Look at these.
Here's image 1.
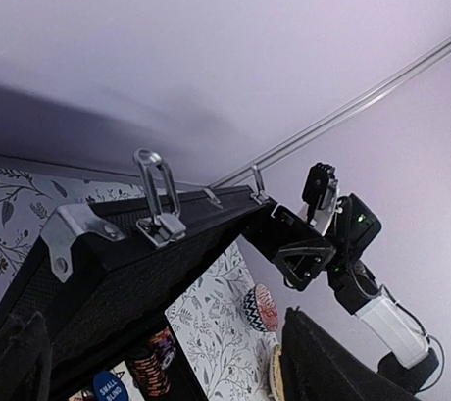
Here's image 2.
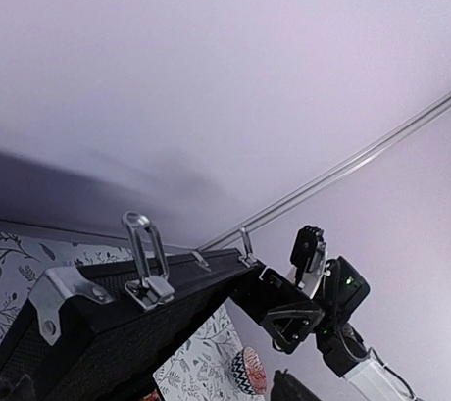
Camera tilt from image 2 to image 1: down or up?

down

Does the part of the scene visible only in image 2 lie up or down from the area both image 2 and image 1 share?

up

